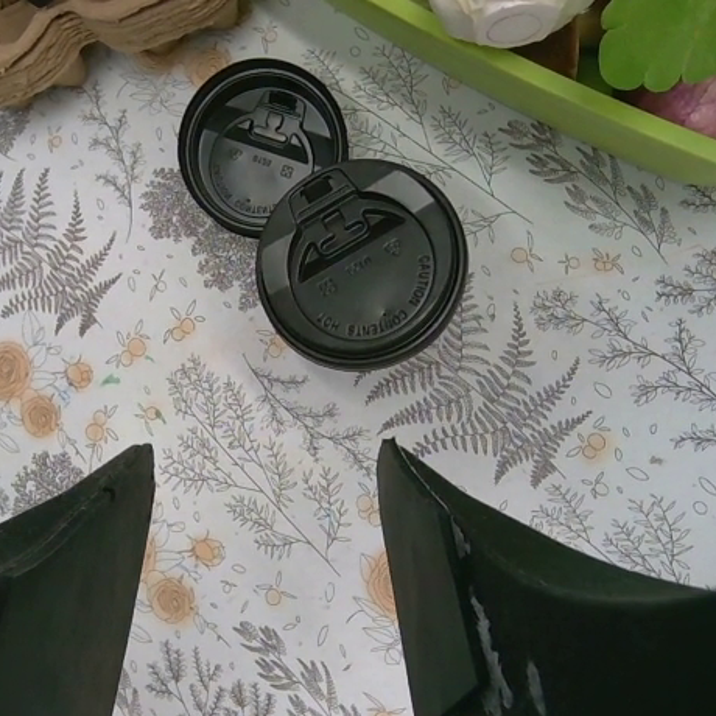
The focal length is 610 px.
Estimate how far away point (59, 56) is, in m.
0.36
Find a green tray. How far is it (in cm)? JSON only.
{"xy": [680, 154], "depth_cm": 24.8}
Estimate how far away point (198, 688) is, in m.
0.36
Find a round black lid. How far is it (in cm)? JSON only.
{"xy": [262, 125], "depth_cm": 34.2}
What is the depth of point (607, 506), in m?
0.31
